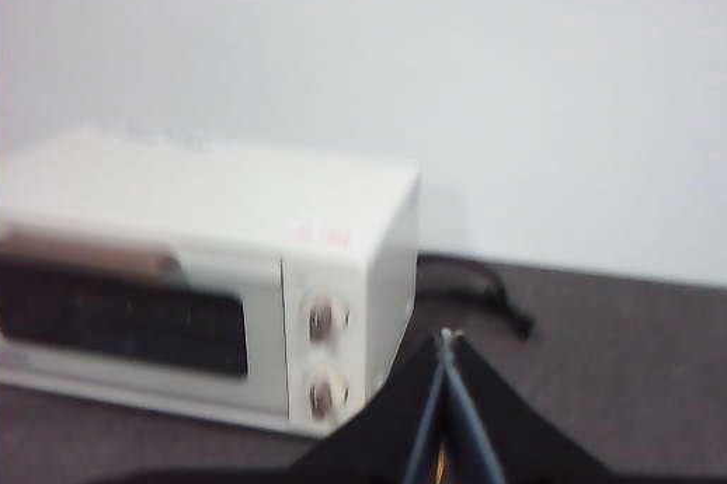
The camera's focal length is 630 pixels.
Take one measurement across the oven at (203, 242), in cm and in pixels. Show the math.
True size ≈ 25.3 cm
Edges: (184, 415), (215, 144)
Size in the image = √((215 − 184)² + (415 − 144)²) = 273 px
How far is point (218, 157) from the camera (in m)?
0.606
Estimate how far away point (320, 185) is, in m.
0.564
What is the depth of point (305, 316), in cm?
47.6
